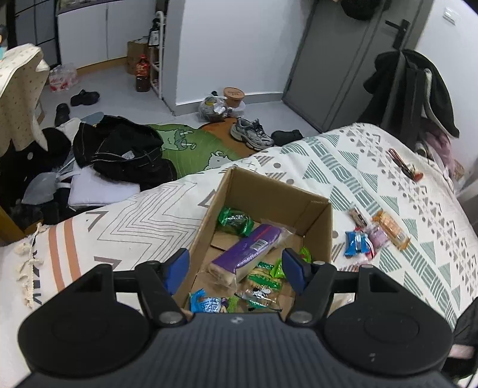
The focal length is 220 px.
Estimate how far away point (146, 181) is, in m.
0.808
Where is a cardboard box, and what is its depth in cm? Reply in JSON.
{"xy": [266, 198], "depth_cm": 32.2}
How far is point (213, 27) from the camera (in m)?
0.944
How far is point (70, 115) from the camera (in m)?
1.131
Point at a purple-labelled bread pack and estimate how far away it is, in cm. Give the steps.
Position in the image: (233, 266)
Opposite edges: (238, 241), (258, 262)
Apparent size = √((258 - 238)² + (262 - 241)²) = 29 px
True size ≈ 3.7 cm
Distance = focal length × true size / apparent size = 220 × 3.7 / 29 = 28.1 cm
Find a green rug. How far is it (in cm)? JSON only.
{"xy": [193, 150], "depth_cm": 110.3}
